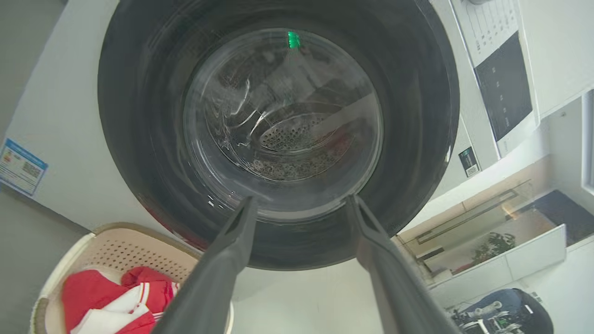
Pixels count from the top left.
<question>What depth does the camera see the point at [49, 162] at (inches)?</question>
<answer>Roughly 12.2 inches.</answer>
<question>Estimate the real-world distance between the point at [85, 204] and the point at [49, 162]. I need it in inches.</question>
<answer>The distance is about 3.3 inches.</answer>
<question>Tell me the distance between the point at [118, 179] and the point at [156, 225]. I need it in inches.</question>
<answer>Best guess: 4.2 inches.</answer>
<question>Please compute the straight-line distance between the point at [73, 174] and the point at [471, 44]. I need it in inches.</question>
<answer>Straight line: 22.7 inches.</answer>
